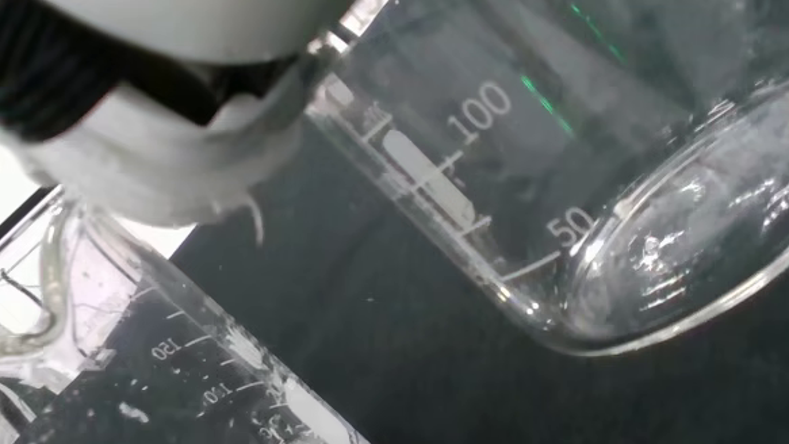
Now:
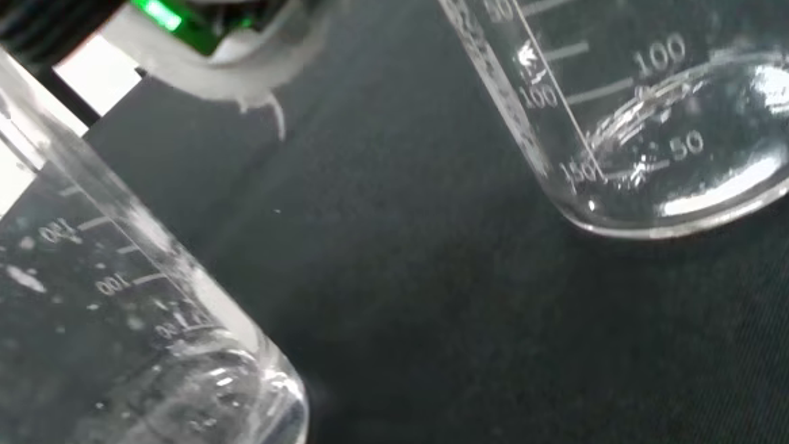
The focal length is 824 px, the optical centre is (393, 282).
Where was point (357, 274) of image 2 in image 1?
[447, 362]
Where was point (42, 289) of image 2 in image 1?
[154, 403]
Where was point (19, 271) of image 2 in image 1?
[133, 388]
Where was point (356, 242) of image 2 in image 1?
[445, 330]
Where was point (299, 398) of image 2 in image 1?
out of view
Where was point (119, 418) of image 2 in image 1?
out of view
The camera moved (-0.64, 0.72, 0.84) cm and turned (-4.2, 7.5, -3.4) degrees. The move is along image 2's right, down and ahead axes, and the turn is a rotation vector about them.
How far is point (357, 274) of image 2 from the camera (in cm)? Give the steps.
Match in image 1: (447, 362)
Lens distortion: small
Corrected for the turn = (447, 362) rotated by (4.2, -7.5, 3.4) degrees = (336, 301)
Shift in y = 301 - 274 = 27 px
Pixels from centre = 301 - 282 = 19 px
Depth = (focal length × move down - pixels from centre × move ahead) / shift = (824 × 0.72 - 19 × 0.84) / 27 = (593.28 - 15.96) / 27 = 577.32 / 27 = 21.4 cm
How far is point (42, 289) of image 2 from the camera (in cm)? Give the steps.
Match in image 1: (154, 403)
Lens distortion: small
Corrected for the turn = (154, 403) rotated by (4.2, -7.5, 3.4) degrees = (29, 328)
Shift in y = 328 - 289 = 39 px
Pixels from centre = 328 - 282 = 46 px
Depth = (focal length × move down - pixels from centre × move ahead) / shift = (824 × 0.72 - 46 × 0.84) / 39 = (593.28 - 38.64) / 39 = 554.64 / 39 = 14.2 cm
